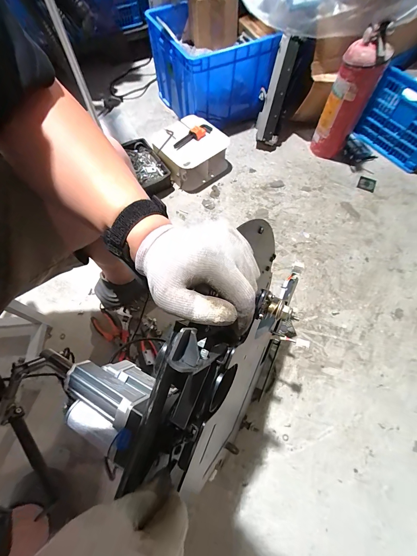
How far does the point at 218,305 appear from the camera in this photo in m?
0.209

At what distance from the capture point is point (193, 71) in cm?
92.5

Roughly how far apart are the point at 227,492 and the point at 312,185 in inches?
42.50

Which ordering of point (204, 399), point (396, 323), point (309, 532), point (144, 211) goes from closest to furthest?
1. point (204, 399)
2. point (144, 211)
3. point (309, 532)
4. point (396, 323)

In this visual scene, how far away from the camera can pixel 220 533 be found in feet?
1.883

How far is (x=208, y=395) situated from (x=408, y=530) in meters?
0.712

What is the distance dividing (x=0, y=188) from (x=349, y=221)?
1.026 metres

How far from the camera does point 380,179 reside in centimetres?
103.0

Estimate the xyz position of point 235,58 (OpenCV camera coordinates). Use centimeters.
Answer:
(10.3, -82.7, 97.1)

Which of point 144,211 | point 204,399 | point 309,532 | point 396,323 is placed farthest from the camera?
point 396,323

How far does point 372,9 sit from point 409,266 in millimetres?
865

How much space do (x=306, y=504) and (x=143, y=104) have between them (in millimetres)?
1658

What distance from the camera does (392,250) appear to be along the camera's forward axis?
2.974 feet

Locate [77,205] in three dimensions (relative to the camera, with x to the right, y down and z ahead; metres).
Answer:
(-0.140, -0.077, 0.275)

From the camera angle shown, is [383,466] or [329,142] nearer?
[383,466]

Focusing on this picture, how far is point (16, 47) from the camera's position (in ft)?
0.770

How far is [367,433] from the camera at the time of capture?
0.659 meters

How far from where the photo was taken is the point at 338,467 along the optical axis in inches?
24.73

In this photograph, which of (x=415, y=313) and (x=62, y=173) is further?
(x=415, y=313)

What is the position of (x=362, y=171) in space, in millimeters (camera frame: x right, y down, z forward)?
(642, -444, 1077)

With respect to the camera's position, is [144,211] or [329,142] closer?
[144,211]

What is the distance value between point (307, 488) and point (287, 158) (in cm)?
114.6

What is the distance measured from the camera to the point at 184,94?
108.5 cm
